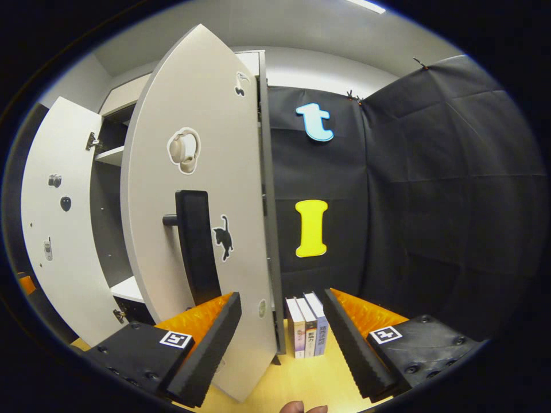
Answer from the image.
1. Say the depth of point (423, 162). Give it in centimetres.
58.9 centimetres
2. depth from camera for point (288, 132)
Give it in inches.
35.2 inches
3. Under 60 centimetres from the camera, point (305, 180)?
No
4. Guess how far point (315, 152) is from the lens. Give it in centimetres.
91.7 centimetres
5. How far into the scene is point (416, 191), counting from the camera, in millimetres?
644 millimetres
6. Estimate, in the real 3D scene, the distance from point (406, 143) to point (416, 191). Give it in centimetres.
27.0 centimetres
